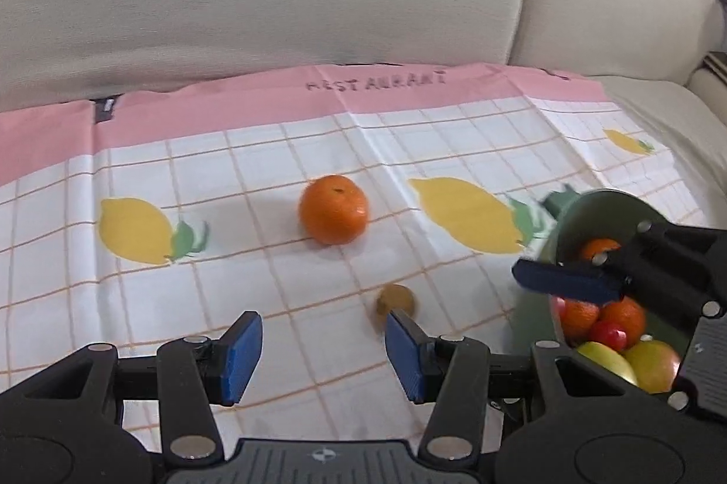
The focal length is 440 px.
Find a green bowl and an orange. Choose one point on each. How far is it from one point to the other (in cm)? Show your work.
Green bowl: pixel (608, 205), depth ≈ 27.0 cm
Orange: pixel (333, 210), depth ≈ 27.6 cm
Gap across the image ≈ 20.0 cm
Depth gap = 27.6 - 27.0 = 0.6 cm
Total distance = √(gap across the image² + depth gap²) = √(20.0² + 0.6²) = 20.0 cm
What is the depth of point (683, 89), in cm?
74.3
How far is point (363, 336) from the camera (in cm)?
26.2
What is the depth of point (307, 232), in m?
0.302
